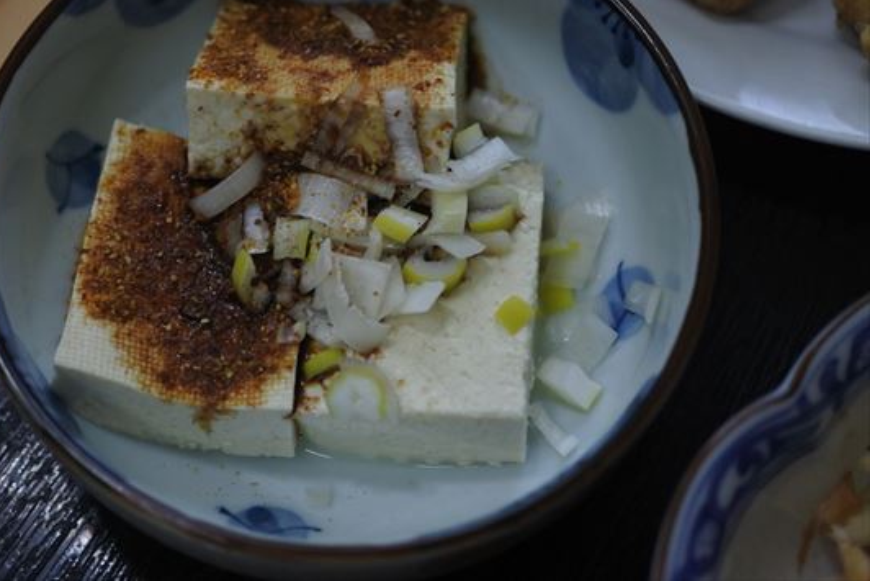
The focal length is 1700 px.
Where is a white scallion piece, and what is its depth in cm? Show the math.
Position in the image: (471, 167)
Edges: (426, 187), (512, 151)
Span in pixels = sqrt((512 - 426)**2 + (187 - 151)**2) = 93 px
Real span ~ 1.7 cm
Distance = focal length * real span / span in pixels = 1700 * 1.7 / 93 = 31.1 cm
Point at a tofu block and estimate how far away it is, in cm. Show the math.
Position in the image: (169, 318)
Edges: (113, 128), (228, 452)
Span in pixels = sqrt((228 - 113)**2 + (452 - 128)**2) = 344 px
Real span ~ 6.0 cm
Distance = focal length * real span / span in pixels = 1700 * 6.0 / 344 = 29.7 cm
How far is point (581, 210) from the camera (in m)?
0.31
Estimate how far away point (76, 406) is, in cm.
29.1
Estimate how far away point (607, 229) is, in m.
0.31
